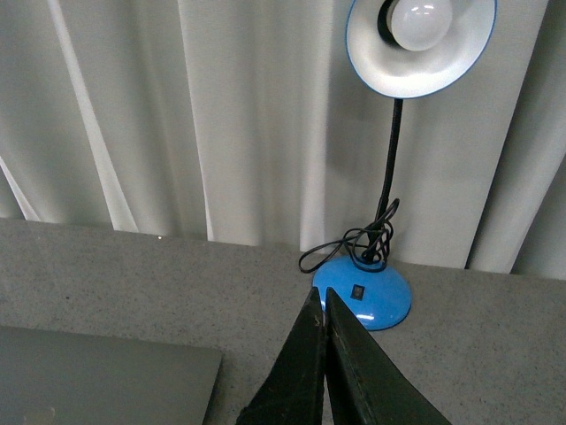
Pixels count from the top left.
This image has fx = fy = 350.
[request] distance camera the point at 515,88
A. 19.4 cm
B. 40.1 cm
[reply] B
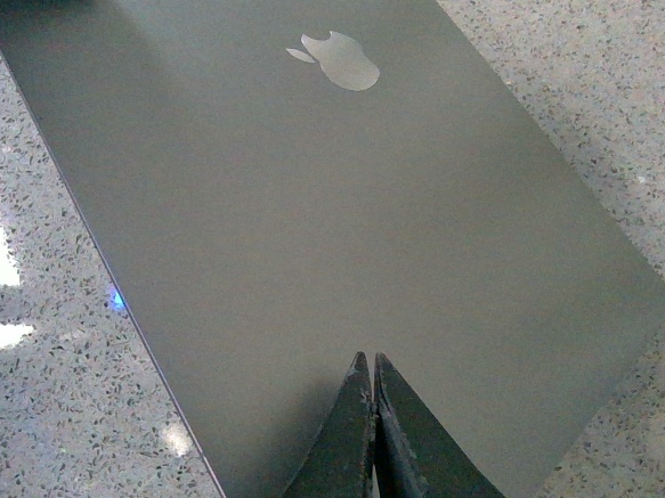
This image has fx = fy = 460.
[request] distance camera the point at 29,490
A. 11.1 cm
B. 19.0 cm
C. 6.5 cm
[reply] B
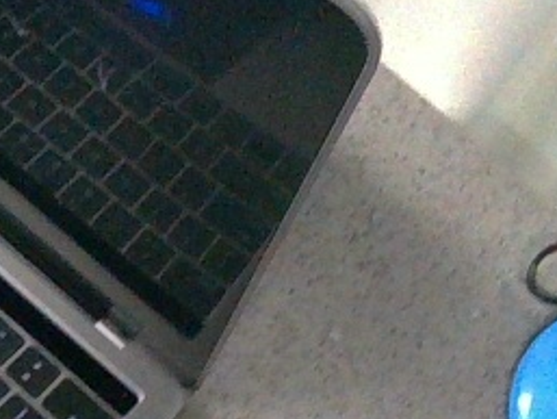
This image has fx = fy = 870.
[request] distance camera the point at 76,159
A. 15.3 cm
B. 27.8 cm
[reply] B
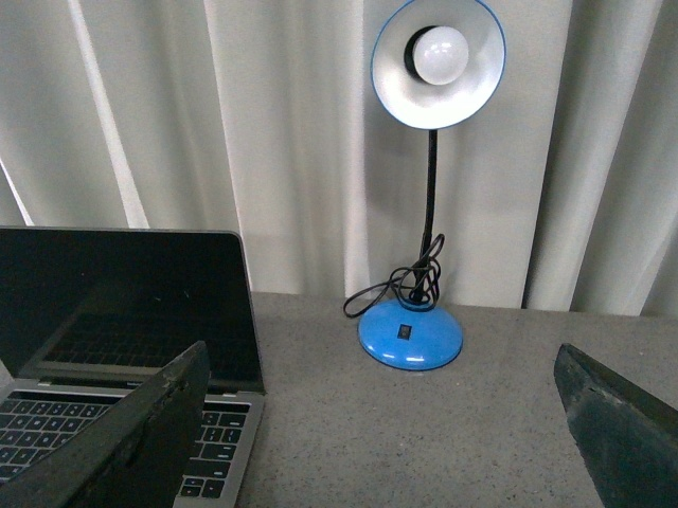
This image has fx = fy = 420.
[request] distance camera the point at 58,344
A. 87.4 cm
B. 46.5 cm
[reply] B
